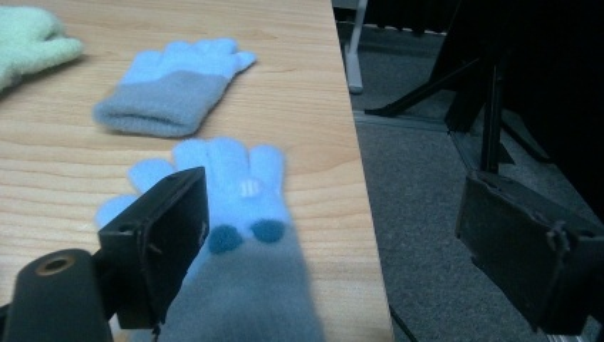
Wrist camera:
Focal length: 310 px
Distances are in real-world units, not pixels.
How far are the point at x=348, y=116 and the point at x=500, y=262 from each other?
I get 0.155 metres.
Which would the camera see as farther away: the point at x=492, y=181 or the point at x=429, y=294?
The point at x=429, y=294.
What is the distance between the camera and the point at x=500, y=262?
The point at x=500, y=262 sits about 0.073 metres away.
Distance of the point at x=231, y=156 from the lens?
Maybe 0.162 metres.
Depth comparison between the point at x=391, y=116 and the point at x=124, y=103: which is farther?
The point at x=391, y=116 is the more distant one.
Could you work out the distance between the point at x=231, y=156 and the point at x=124, y=103?
0.068 metres or so.
